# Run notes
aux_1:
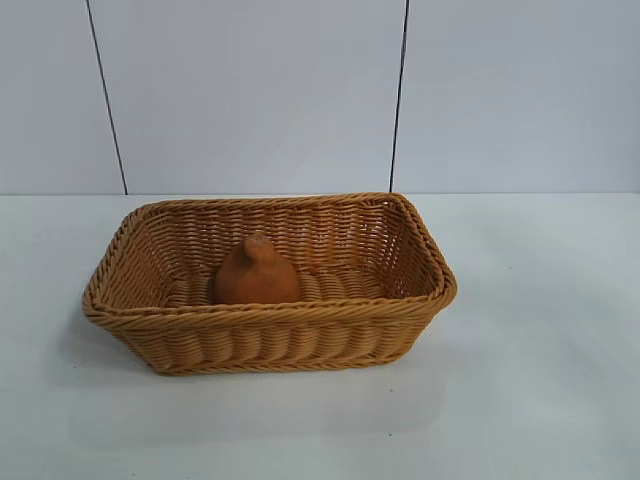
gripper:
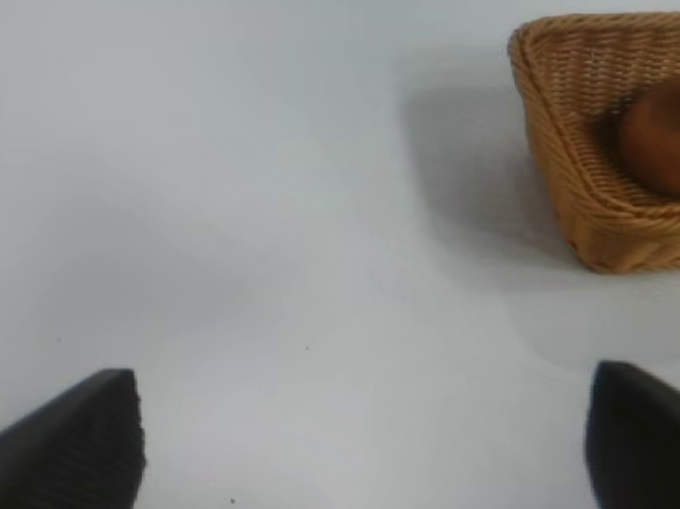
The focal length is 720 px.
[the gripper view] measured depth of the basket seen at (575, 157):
420 mm
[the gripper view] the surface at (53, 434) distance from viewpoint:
98 mm
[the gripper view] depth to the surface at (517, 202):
500 mm
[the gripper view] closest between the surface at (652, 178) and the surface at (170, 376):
The surface at (170, 376)
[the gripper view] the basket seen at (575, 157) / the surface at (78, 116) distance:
356 mm
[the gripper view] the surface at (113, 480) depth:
114 mm
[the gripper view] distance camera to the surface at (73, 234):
474 mm
